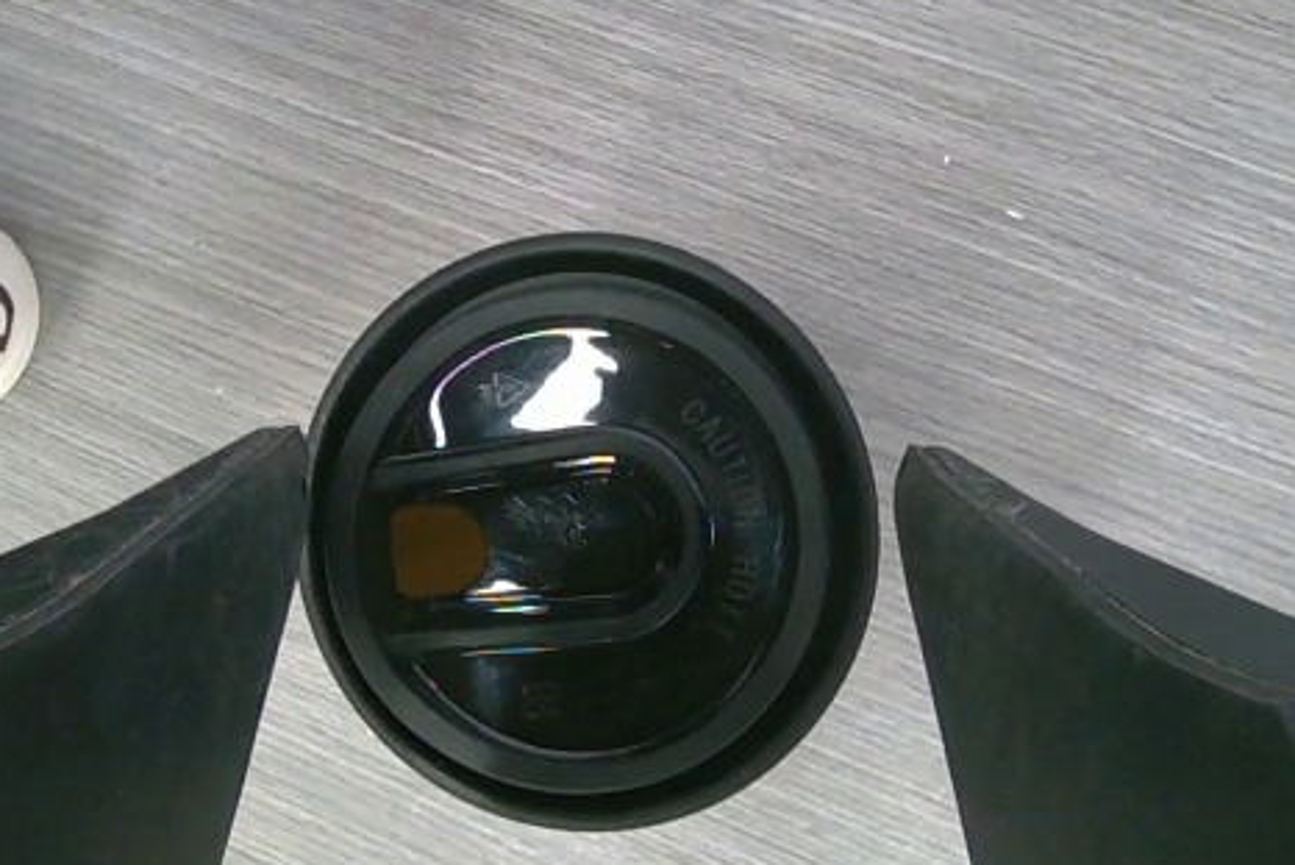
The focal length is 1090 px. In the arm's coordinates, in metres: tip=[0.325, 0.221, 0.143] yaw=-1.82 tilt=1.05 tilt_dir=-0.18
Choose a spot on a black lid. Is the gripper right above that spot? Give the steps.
Black lid: at (590, 582)
Going straight down, the gripper lands at: (595, 474)
Error right in the picture ≈ 0.000 m
Error up in the picture ≈ -0.015 m
Picture right, in the arm's axes = (cos(yaw), sin(yaw)) = (cos(-1.82), sin(-1.82)) = (-0.247, -0.969)
Picture up, in the arm's axes = (-sin(yaw), cos(yaw)) = (0.969, -0.247)
Move = error right * picture right + error up * picture up = 0.000 * (-0.247, -0.969) + (-0.015) * (0.969, -0.247) = (-0.015, 0.004) m
Target = tip + move = (0.325, 0.221) + (-0.015, 0.004) = (0.310, 0.225) m
Distance to move = sqrt((-0.015)^2 + 0.004^2) = 0.016 m
Lined up (within 0.02 m)? 0.016 < 0.02, so yes
